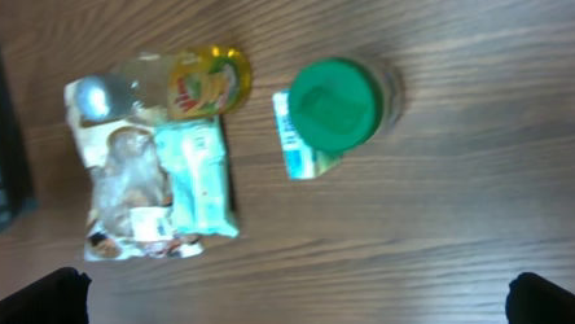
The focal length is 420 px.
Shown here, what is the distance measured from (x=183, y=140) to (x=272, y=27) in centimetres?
14.8

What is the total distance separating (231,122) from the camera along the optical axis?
43.5 cm

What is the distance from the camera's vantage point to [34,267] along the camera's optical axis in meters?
0.685

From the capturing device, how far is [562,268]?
319 millimetres

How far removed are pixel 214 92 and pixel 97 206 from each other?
0.805 ft

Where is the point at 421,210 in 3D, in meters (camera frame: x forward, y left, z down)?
(0.362, -0.117, 0.042)

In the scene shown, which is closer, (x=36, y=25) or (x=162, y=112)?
(x=162, y=112)

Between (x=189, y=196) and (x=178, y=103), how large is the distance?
0.146 m

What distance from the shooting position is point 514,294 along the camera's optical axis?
0.093 meters

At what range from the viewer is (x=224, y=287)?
0.498 m

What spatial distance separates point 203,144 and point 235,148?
32 millimetres

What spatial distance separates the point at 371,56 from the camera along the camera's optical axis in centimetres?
34.8

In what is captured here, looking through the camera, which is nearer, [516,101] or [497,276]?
[516,101]

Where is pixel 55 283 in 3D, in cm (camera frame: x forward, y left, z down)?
(8.7, 4.6, 2.4)

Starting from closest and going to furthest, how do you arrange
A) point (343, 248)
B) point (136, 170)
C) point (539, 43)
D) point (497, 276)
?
point (539, 43), point (497, 276), point (343, 248), point (136, 170)

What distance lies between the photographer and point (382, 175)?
0.371m

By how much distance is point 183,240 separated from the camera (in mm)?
485

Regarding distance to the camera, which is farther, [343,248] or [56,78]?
[56,78]

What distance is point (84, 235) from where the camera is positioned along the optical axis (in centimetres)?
60.1

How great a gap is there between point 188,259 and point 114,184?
123 millimetres

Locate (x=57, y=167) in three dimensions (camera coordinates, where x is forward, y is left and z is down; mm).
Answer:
(592, 315, 7)

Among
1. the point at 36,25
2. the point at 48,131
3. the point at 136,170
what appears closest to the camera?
the point at 136,170

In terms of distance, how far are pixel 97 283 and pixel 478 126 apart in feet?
1.797
